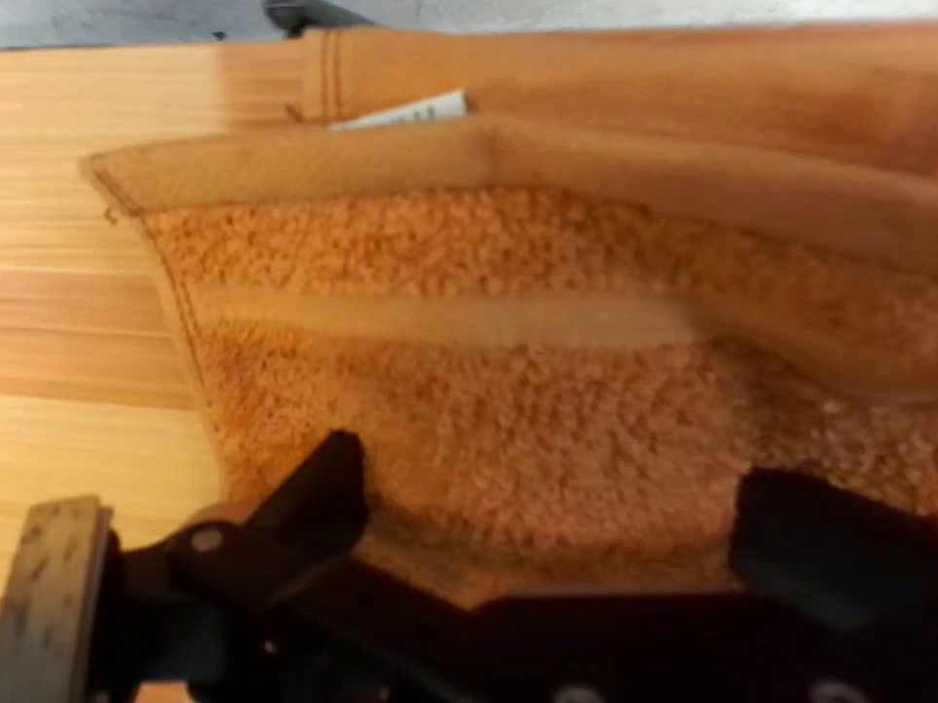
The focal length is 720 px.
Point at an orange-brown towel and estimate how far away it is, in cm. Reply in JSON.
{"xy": [498, 431], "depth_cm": 14.3}
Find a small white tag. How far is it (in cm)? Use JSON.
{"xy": [422, 106], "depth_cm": 13.2}
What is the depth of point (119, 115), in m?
0.146
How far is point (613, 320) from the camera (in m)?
0.134
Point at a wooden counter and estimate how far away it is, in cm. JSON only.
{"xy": [40, 438], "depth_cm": 17.7}
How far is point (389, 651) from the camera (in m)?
0.079
